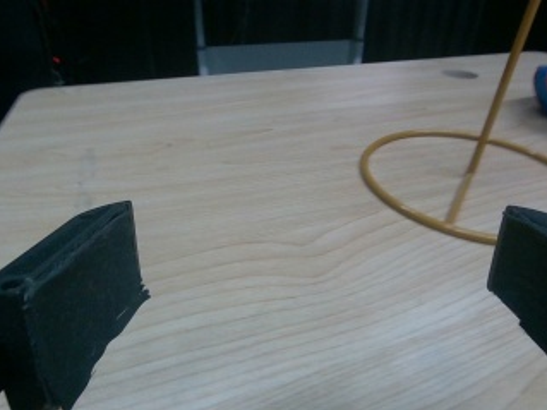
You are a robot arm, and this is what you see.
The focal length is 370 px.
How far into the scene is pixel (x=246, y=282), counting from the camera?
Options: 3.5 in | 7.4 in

7.4 in

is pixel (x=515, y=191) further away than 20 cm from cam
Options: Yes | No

Yes

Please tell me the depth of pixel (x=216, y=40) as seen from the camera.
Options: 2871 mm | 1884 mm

1884 mm

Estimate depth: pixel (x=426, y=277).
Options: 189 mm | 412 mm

189 mm

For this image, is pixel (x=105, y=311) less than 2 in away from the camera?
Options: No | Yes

No

